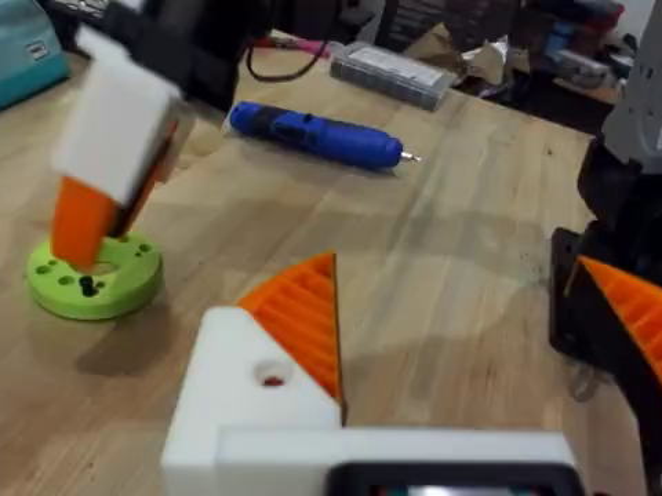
- what depth is the spot at pixel (317, 219) at
a: 198 cm b: 50 cm c: 25 cm d: 100 cm
- b
- Between the spot at pixel (250, 127) and the spot at pixel (585, 81), how much farther out is the latter?
a: 121 cm b: 227 cm c: 64 cm
- a
- Which of the spot at pixel (509, 104) and the spot at pixel (97, 219) is the camera farther from?
a: the spot at pixel (509, 104) b: the spot at pixel (97, 219)
- a
